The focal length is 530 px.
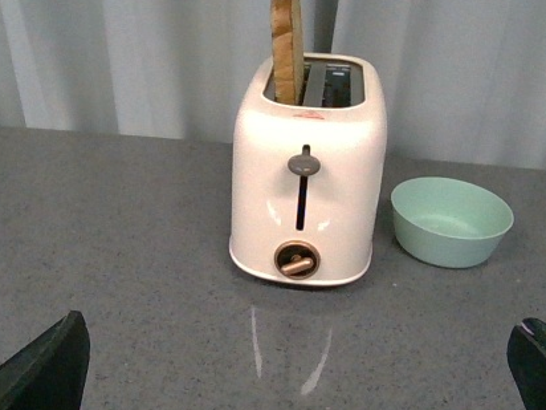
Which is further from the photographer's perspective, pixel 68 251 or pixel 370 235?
pixel 68 251

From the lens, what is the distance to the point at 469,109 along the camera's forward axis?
71.4cm

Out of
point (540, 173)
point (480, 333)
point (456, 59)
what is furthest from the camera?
point (540, 173)

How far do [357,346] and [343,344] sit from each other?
11 mm

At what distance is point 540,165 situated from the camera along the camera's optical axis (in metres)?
0.755

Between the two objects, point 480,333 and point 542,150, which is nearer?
point 480,333

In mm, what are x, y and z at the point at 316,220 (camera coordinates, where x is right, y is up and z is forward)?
(34, -13, 431)

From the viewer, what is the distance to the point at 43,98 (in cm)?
75.6

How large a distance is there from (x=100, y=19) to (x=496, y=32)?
0.505m

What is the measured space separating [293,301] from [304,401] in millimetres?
110

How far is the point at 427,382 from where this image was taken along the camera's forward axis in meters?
0.397

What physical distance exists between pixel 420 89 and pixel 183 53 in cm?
32.1

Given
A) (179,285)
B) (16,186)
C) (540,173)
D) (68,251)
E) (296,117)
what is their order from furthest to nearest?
(540,173) → (16,186) → (68,251) → (179,285) → (296,117)

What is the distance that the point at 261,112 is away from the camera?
1.381ft

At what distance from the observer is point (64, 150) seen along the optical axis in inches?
29.09

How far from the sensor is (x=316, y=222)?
16.98 inches

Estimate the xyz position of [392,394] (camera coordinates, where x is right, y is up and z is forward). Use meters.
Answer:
(0.088, -0.139, 0.386)

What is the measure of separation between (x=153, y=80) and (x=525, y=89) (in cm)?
49.4

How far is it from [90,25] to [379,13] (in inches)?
15.01

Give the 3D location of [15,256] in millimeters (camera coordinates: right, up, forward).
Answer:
(-257, -52, 513)

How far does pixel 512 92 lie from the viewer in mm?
705

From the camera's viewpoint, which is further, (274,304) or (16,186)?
(16,186)

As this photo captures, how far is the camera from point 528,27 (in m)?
0.660
